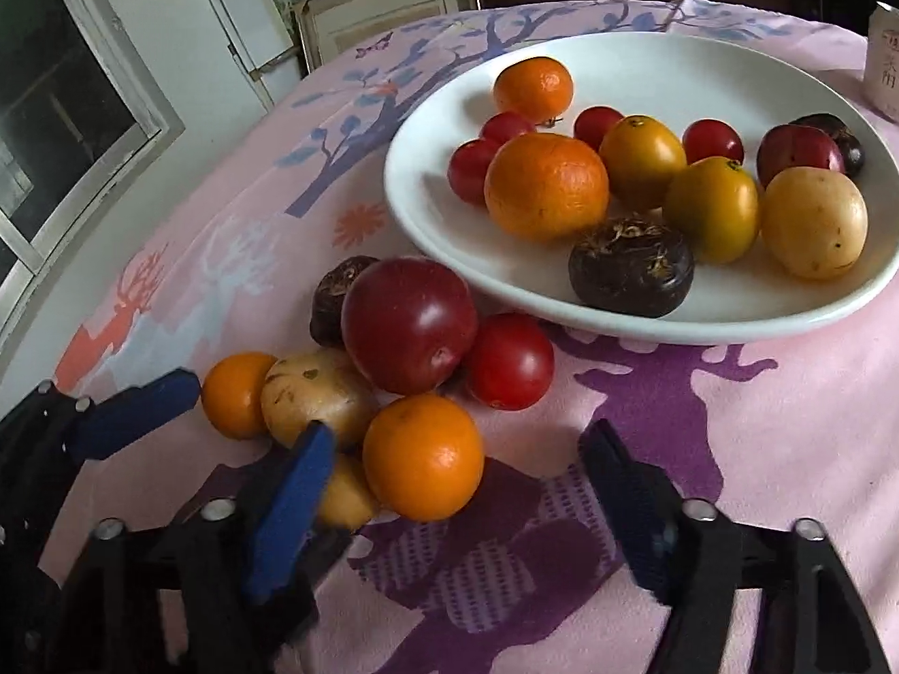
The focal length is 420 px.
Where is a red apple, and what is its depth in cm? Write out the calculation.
Pixel: (407, 323)
Opposite edges: (367, 378), (446, 267)
Apparent span = √((446 − 367)² + (378 − 267)²) = 136 px
Physical span ≈ 3.7 cm
Depth = focal length × physical span ÷ apparent span = 420 × 3.7 ÷ 136 = 11.4 cm
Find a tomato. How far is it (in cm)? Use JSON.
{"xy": [510, 361], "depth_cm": 12.0}
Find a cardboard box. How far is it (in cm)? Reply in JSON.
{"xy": [384, 16], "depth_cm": 97.1}
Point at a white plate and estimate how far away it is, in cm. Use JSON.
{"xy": [676, 57], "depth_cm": 21.5}
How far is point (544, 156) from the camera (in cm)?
13.3
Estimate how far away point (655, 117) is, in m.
0.20
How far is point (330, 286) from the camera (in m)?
0.17
